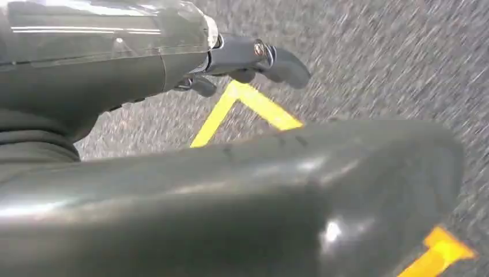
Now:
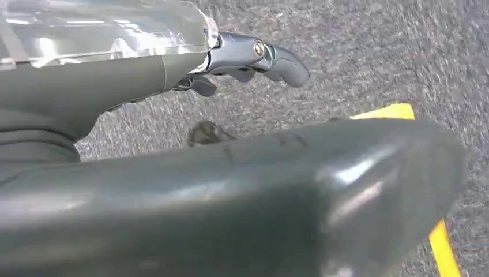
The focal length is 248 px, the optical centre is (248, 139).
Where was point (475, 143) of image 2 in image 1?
out of view
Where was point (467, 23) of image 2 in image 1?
out of view
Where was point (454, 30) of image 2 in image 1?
out of view
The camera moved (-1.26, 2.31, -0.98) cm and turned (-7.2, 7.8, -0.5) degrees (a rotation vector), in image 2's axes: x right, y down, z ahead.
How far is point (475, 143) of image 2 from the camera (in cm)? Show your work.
Match in image 1: out of view, so can't triangulate
Depth ≈ 51.3 cm
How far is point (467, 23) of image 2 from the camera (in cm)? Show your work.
Match in image 1: out of view, so can't triangulate
Depth ≈ 47.4 cm
